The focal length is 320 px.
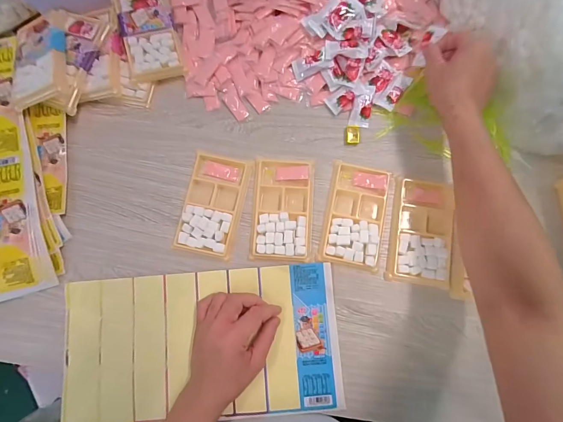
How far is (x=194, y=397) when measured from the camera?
1.115 ft

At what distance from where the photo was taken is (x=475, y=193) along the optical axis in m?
0.340

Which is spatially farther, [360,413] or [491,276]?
[360,413]

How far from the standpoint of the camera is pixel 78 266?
421 mm

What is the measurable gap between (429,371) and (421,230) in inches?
6.83

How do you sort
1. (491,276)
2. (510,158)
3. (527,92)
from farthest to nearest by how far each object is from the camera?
1. (510,158)
2. (527,92)
3. (491,276)

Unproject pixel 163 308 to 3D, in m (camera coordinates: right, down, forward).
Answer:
(-0.150, 0.124, 0.408)

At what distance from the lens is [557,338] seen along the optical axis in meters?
0.250

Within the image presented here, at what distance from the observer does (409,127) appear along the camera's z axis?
44.7cm

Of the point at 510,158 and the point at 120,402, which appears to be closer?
the point at 120,402

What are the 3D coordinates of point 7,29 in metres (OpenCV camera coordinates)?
(-0.400, -0.265, 0.469)

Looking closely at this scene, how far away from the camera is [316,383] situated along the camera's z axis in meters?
0.389

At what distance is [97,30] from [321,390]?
0.562m

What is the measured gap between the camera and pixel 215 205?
1.381 ft

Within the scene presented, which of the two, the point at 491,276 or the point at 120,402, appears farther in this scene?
the point at 120,402

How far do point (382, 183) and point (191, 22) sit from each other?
14.40 inches

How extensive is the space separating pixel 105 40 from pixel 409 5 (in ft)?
1.444

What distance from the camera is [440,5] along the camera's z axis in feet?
1.538

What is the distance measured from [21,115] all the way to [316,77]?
407 mm

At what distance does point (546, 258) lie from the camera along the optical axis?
0.283m

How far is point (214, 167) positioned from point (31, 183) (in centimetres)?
23.8

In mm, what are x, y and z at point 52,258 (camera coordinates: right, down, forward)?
(-292, 61, 410)

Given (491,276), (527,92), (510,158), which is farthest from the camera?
(510,158)
